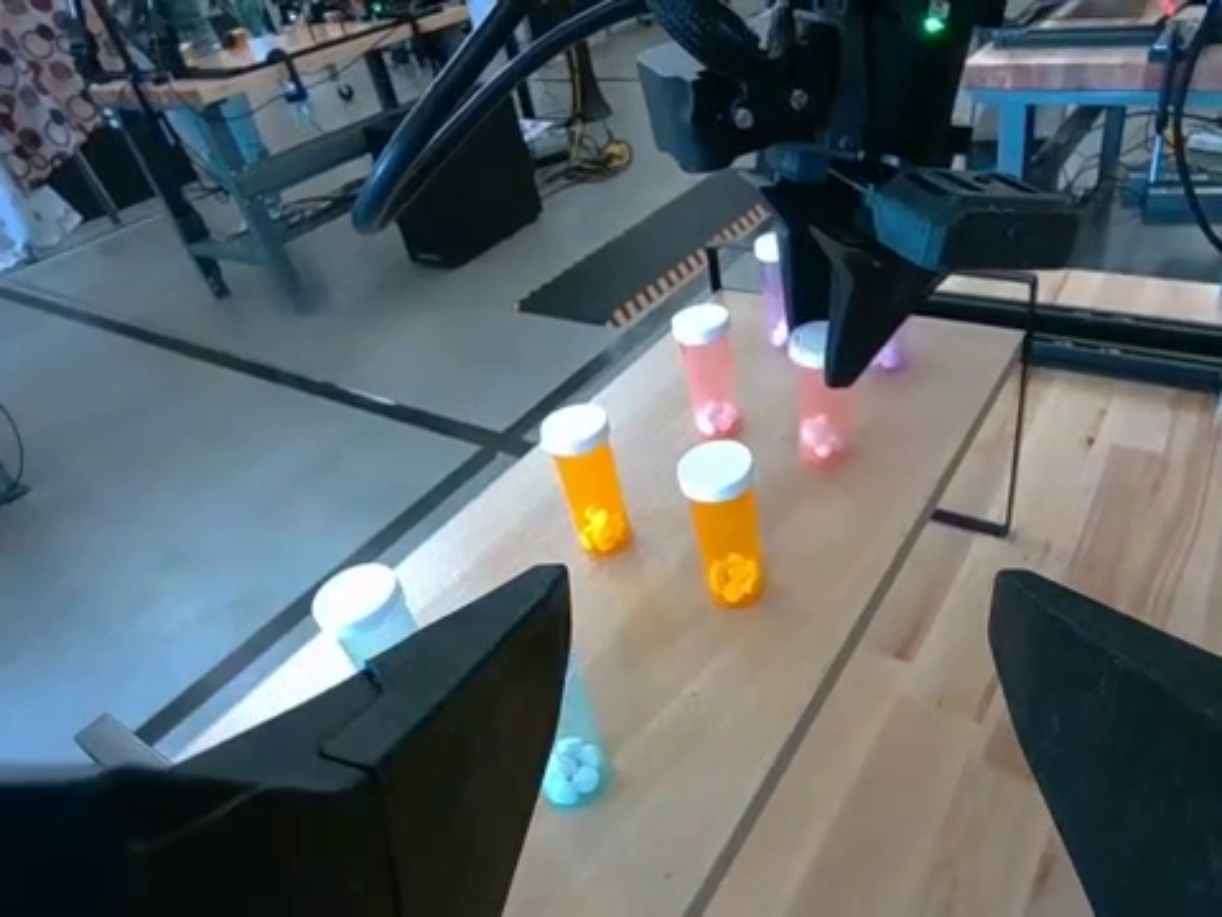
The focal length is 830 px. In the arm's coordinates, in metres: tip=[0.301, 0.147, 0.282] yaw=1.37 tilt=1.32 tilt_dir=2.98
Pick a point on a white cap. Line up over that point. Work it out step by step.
White cap: at (714, 467)
Going straight down, the gripper lands: below the image
Gap right in the image ≈ -0.026 m
Gap up in the image ≈ 0.155 m
Image right, in the arm's axes = (cos(yaw), sin(yaw)) = (cos(1.37), sin(1.37)) = (0.199, 0.980)
Image up, in the arm's axes = (-sin(yaw), cos(yaw)) = (-0.980, 0.199)
Move = gap right × image right + gap up × image up = -0.026 × (0.199, 0.980) + 0.155 × (-0.980, 0.199) = (-0.157, 0.005) m
New position = tip + move = (0.301, 0.147) + (-0.157, 0.005) = (0.144, 0.152) m
Length of the move = √((-0.157)² + 0.005²) = 0.157 m
Already lined up (within 0.02 m)? 0.157 ≥ 0.02, so no
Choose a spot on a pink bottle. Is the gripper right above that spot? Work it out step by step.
Pink bottle: at (823, 403)
Going straight down, the gripper lands: below the image
Gap right in the image ≈ 0.017 m
Gap up in the image ≈ 0.240 m
Image right, in the arm's axes = (cos(yaw), sin(yaw)) = (cos(1.37), sin(1.37)) = (0.199, 0.980)
Image up, in the arm's axes = (-sin(yaw), cos(yaw)) = (-0.980, 0.199)
Move = gap right × image right + gap up × image up = 0.017 × (0.199, 0.980) + 0.240 × (-0.980, 0.199) = (-0.232, 0.064) m
New position = tip + move = (0.301, 0.147) + (-0.232, 0.064) = (0.069, 0.211) m
Length of the move = √((-0.232)² + 0.064²) = 0.241 m
Lined up (within 0.02 m)? 0.241 ≥ 0.02, so no
